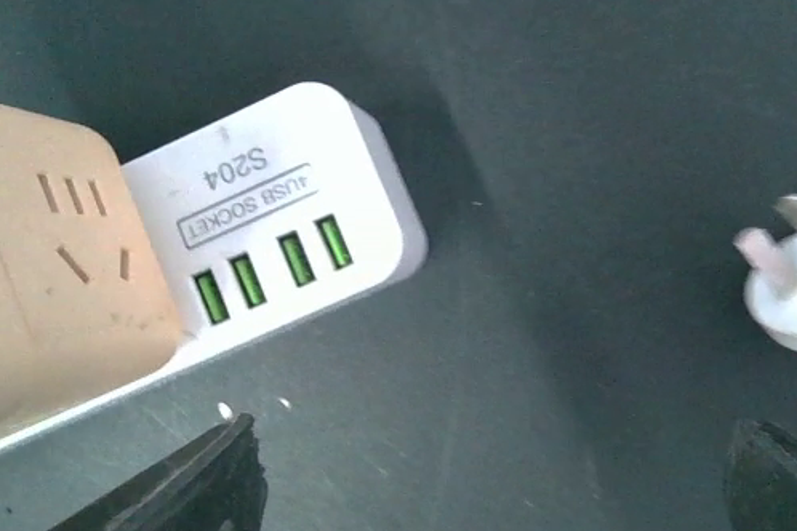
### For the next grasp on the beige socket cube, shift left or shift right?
left

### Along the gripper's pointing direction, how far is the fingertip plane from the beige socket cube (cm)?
2

